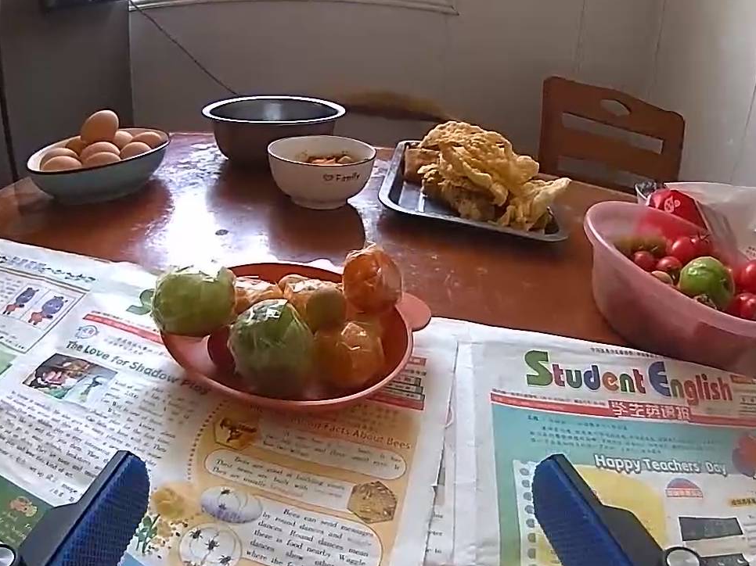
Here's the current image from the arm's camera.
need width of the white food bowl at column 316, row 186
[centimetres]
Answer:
10.2
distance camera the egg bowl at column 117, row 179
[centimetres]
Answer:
47.3
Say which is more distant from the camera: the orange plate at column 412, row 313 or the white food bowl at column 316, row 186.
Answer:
white food bowl
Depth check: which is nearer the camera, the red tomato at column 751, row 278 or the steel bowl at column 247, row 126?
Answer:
red tomato
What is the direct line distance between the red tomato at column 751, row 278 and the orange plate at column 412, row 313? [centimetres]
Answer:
31.8
